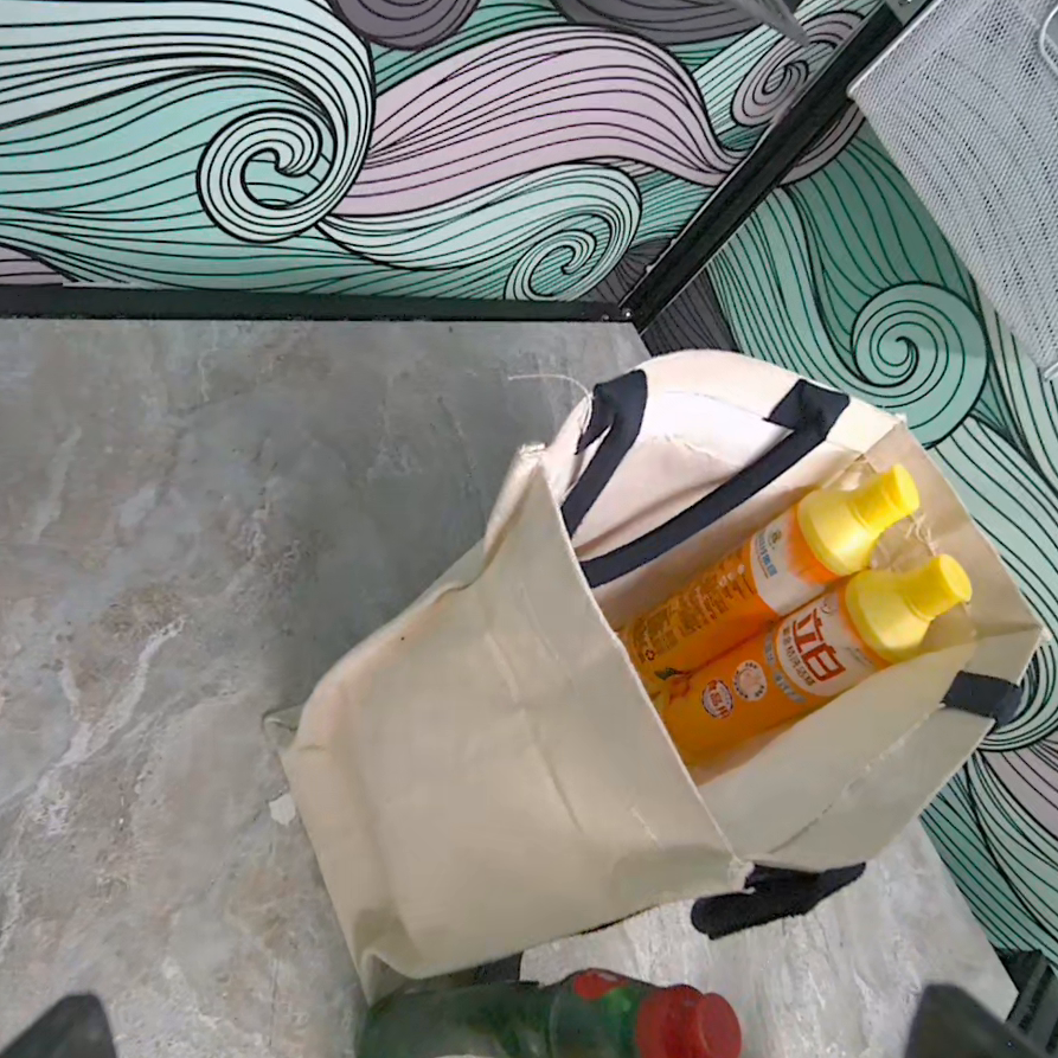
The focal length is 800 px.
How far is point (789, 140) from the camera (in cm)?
77.4
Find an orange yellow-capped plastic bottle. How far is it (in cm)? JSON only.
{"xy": [812, 545], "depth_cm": 48.3}
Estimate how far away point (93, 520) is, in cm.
43.9
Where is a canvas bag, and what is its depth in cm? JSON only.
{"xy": [504, 807], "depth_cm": 30.3}
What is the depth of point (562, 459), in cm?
30.9
